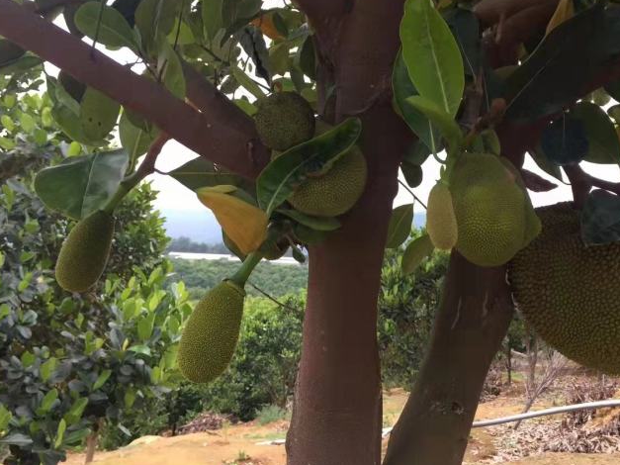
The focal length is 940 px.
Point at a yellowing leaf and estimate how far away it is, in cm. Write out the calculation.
Location: (236, 218)
Edges: (202, 188), (262, 241)
Size in the image = √((262 - 202)² + (241 - 188)²) = 80 px
True size ≈ 10.1 cm
Distance from the camera = focal length × true size / size in the image = 940 × 10.1 / 80 = 118.7 cm
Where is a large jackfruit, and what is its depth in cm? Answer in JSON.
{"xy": [601, 296], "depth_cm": 142.9}
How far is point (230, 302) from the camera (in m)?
1.197
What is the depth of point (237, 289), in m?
1.209
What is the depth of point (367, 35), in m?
1.352
